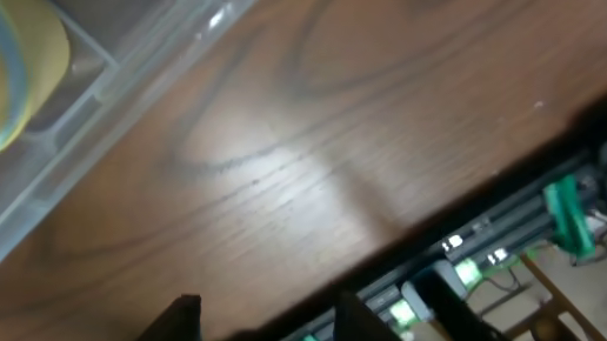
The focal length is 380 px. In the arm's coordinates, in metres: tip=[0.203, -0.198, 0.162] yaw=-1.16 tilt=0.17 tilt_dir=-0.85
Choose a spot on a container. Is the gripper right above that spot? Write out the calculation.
Container: pixel (160, 11)
Spot straight below the gripper: (215, 128)
Offset right in the image ~ -0.028 m
Offset up in the image ~ 0.071 m
Image right, in the arm's axes = (cos(yaw), sin(yaw)) = (cos(-1.16), sin(-1.16)) = (0.399, -0.917)
Image up, in the arm's axes = (-sin(yaw), cos(yaw)) = (0.917, 0.399)
Move = offset right * image right + offset up * image up = -0.028 * (0.399, -0.917) + 0.071 * (0.917, 0.399) = (0.054, 0.054) m
New position = tip + move = (0.203, -0.198) + (0.054, 0.054) = (0.257, -0.144) m
Distance to move = sqrt(0.054**2 + 0.054**2) = 0.076 m
Lined up (within 0.02 m)? 0.076 >= 0.02, so no
